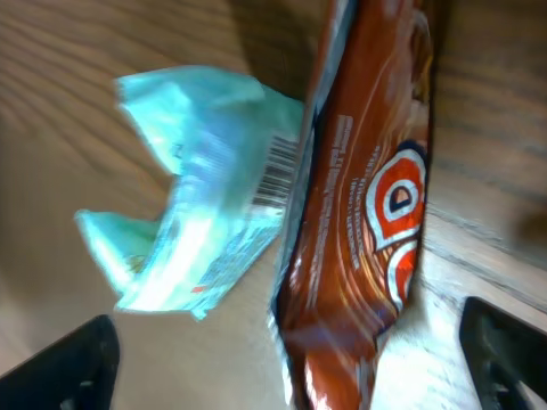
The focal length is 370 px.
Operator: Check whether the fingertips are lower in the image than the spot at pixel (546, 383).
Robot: no
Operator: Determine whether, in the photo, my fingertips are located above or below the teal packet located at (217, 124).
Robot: below
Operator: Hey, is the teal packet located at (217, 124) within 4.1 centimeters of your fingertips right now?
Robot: no
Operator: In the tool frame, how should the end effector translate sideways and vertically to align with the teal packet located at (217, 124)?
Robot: left: 1.8 centimeters / up: 4.7 centimeters
